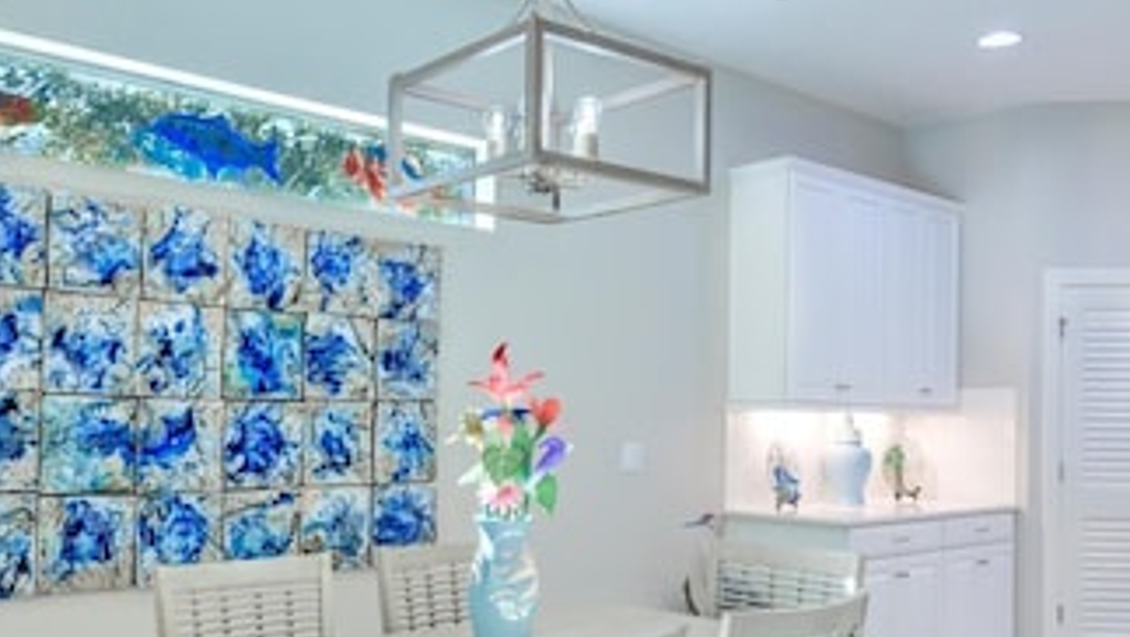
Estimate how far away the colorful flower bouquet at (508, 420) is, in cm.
237.9
